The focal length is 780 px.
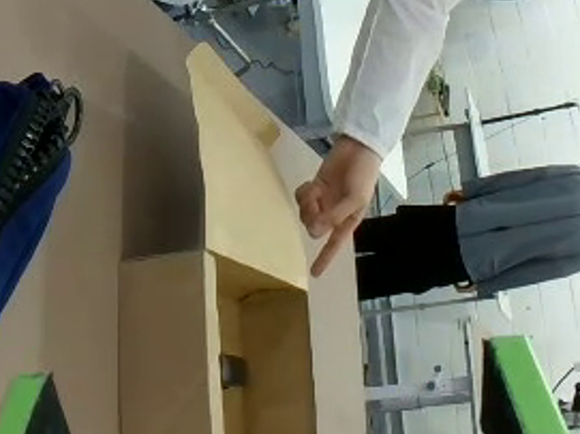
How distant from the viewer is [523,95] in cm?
460.5

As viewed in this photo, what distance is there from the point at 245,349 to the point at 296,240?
133 mm

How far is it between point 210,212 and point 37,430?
513mm

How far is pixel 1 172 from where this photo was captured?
0.38 m

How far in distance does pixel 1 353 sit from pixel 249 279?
12.10 inches

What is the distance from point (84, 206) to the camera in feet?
2.01

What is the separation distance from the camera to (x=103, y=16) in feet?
2.22

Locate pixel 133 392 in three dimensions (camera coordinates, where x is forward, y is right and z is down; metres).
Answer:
(0.618, -0.127, 0.145)

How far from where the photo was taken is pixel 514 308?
14.355ft

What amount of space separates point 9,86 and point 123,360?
0.27 m

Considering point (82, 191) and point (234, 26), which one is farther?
point (234, 26)

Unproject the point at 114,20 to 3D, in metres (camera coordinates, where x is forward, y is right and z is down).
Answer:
(0.690, -0.163, -0.181)

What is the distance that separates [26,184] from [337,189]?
1.646 ft

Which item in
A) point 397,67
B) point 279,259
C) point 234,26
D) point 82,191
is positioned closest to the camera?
point 82,191

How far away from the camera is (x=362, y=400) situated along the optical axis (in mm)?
1235

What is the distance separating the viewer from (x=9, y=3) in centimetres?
54.5

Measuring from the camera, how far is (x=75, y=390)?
22.29 inches

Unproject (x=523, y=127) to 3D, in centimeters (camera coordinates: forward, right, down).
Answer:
(454.9, 142.0, -53.0)

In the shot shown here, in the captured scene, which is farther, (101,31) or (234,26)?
(234,26)

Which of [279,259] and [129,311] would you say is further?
[279,259]

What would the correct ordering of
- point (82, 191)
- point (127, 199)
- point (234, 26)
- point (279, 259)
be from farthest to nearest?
point (234, 26) → point (279, 259) → point (127, 199) → point (82, 191)

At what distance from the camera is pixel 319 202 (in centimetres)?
87.3

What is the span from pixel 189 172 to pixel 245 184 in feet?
0.29
